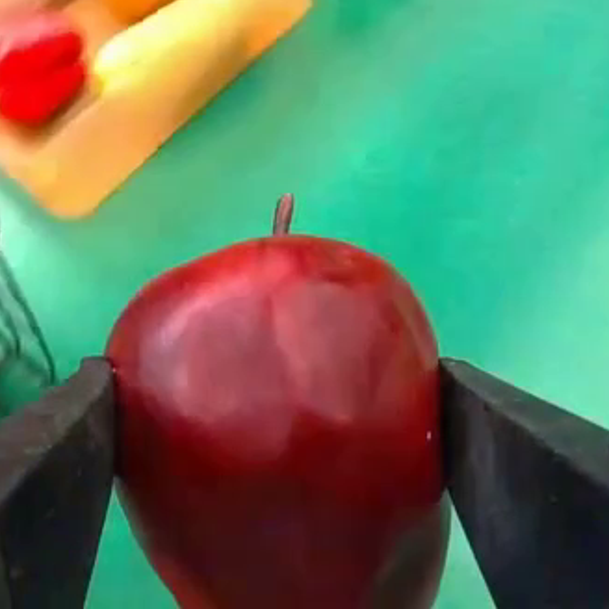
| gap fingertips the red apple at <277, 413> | 21 millimetres. |
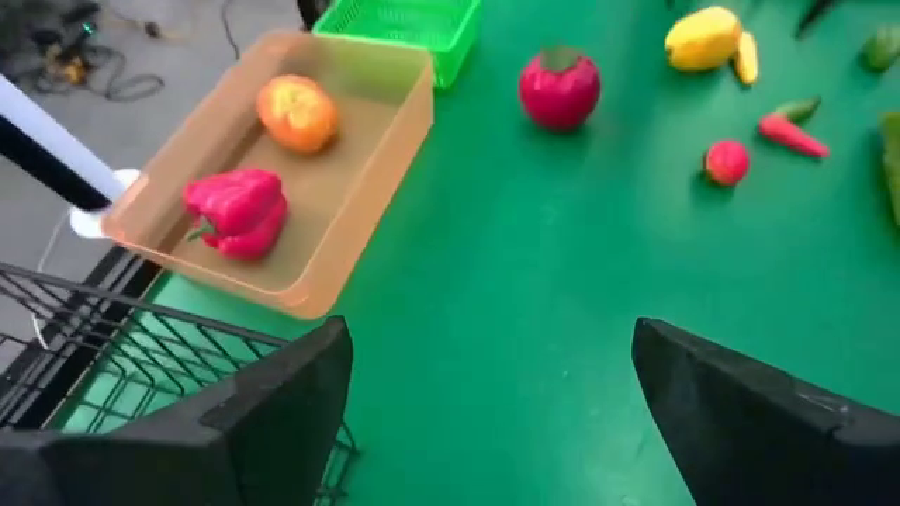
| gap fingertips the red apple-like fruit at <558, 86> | 319 millimetres. |
